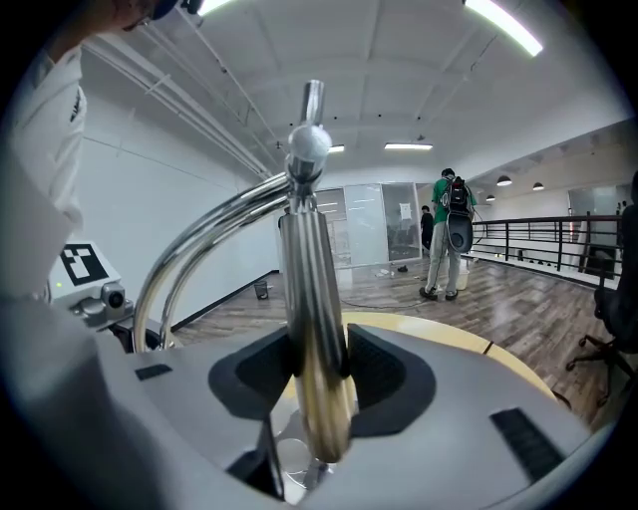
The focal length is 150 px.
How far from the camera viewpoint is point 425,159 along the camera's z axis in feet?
12.308

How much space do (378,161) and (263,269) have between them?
181.09 inches

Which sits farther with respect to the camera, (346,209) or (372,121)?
(346,209)

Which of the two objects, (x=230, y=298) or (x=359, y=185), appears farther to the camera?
(x=359, y=185)

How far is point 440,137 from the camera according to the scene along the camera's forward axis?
2994 mm

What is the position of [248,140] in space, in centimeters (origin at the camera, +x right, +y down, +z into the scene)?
(-178.4, -274.9, 307.3)

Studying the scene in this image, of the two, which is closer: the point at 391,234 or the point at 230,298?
the point at 230,298

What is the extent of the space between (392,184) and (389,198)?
1.489 feet

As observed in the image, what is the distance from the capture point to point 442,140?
3045 millimetres

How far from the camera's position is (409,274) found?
2.851 m

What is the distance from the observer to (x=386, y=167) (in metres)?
4.002

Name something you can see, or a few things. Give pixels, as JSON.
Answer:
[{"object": "curved arm tubes", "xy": [201, 251]}]

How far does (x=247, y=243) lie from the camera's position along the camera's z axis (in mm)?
3343

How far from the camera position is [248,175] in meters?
3.533

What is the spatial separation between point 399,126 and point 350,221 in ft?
9.414

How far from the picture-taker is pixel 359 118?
285.9 cm

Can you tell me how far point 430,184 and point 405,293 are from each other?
409.7 centimetres

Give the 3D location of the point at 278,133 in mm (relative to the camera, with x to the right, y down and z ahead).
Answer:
(-1035, -2924, 3148)
